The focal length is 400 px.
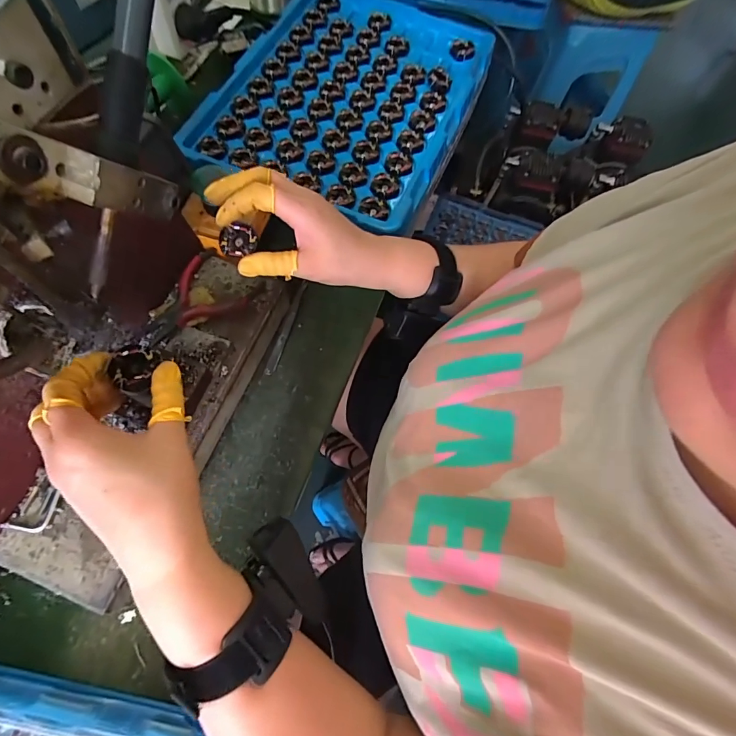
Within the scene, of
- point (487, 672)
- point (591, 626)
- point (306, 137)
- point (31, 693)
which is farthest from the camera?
point (306, 137)

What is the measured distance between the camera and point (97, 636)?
1.007ft

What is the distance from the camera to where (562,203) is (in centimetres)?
103.6

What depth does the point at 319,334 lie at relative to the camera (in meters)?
0.413

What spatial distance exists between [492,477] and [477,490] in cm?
1.3

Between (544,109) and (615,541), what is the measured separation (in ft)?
3.251

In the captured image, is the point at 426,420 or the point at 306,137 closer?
the point at 426,420

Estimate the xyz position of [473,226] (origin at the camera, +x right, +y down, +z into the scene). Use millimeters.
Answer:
(216, -294, 847)

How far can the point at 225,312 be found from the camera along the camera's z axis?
35.8 cm

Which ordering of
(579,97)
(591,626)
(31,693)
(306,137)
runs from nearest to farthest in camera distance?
(591,626) → (31,693) → (306,137) → (579,97)

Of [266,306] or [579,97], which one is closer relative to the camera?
[266,306]

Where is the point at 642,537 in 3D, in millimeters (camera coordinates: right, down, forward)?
(107, 67, 164)

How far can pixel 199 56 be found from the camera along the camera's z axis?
580 mm

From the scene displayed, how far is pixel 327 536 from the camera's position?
1050 mm

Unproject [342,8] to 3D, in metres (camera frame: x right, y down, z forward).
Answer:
(-0.037, -0.503, 0.554)

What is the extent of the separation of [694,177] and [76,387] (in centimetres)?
37.9

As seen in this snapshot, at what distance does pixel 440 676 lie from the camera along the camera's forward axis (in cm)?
21.9

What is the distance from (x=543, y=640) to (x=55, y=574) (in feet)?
1.038

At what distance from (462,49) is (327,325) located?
43.6 centimetres

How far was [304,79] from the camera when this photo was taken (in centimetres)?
49.1

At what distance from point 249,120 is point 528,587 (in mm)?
521

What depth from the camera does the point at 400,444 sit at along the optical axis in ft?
1.033

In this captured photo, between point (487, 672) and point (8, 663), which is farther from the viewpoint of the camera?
point (8, 663)
